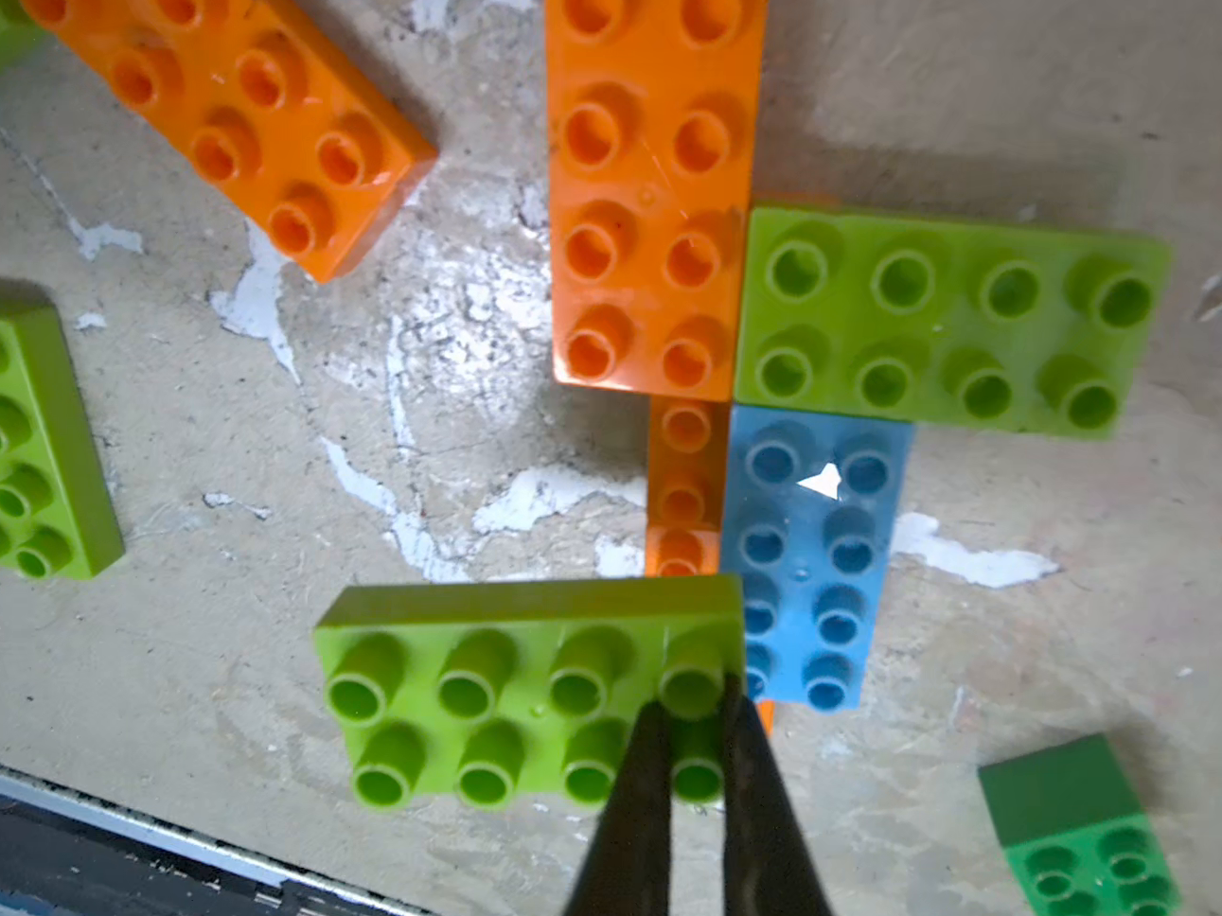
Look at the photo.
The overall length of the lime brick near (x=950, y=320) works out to 6.3 centimetres.
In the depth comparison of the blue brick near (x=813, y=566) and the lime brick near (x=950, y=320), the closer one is the lime brick.
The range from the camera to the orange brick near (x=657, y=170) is 9.8 centimetres.
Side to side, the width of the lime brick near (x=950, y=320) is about 3.1 centimetres.
